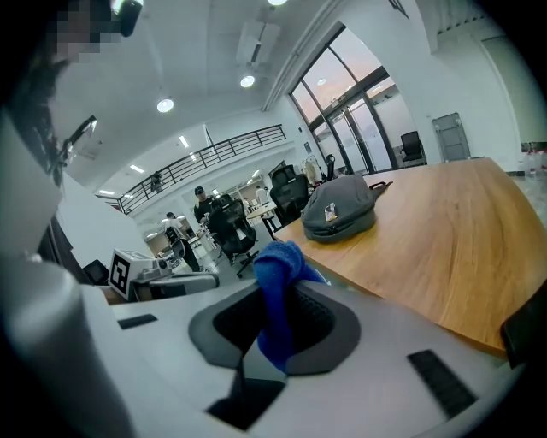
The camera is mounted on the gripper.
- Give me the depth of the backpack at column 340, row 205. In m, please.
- Around 0.46m.
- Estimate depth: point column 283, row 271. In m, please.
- Around 0.10m.
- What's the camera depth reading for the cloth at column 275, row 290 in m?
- Around 0.09m.
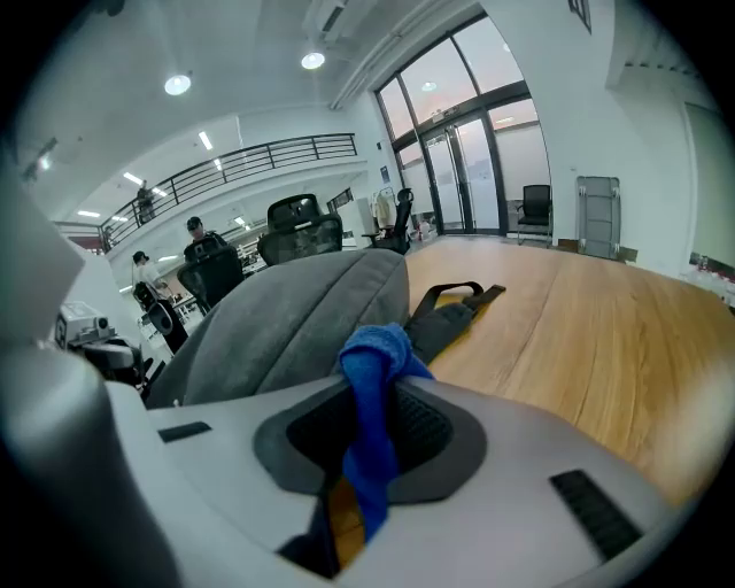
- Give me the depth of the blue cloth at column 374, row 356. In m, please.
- Around 0.10m.
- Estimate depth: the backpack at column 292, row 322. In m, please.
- Around 0.14m.
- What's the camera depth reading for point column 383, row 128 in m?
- Around 3.68m.
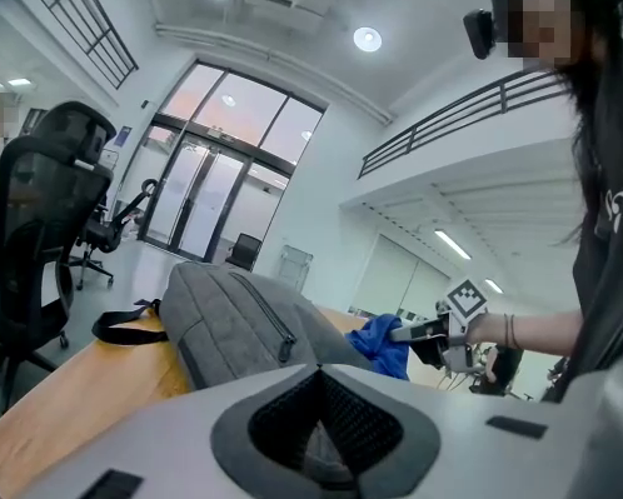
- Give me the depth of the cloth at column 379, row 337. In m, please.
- Around 0.33m.
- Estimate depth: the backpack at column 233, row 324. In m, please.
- Around 0.20m.
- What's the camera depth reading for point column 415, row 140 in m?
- Around 2.54m.
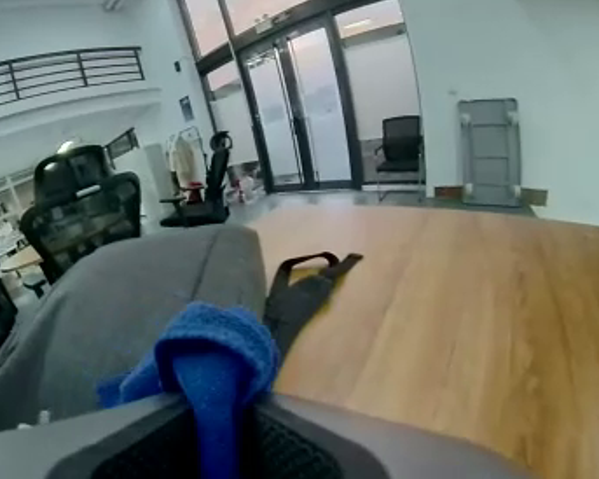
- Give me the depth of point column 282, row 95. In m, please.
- Around 4.03m.
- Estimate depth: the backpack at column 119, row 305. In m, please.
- Around 0.19m.
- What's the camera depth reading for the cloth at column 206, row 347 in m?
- Around 0.09m.
